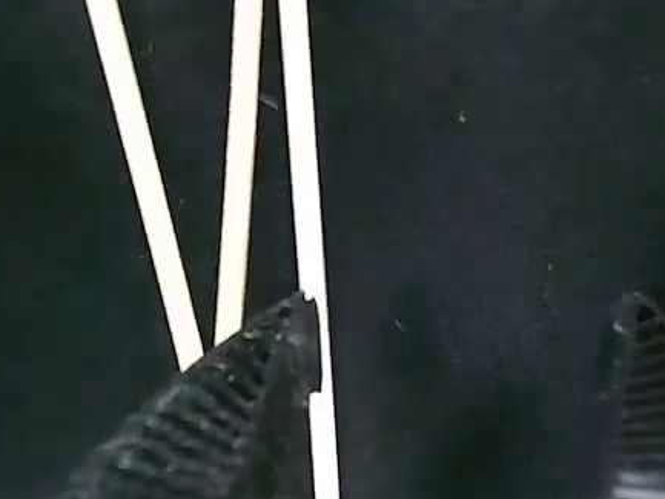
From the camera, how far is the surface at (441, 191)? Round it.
16 cm
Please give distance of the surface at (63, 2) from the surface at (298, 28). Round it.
5 cm
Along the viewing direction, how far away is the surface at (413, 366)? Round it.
16 cm
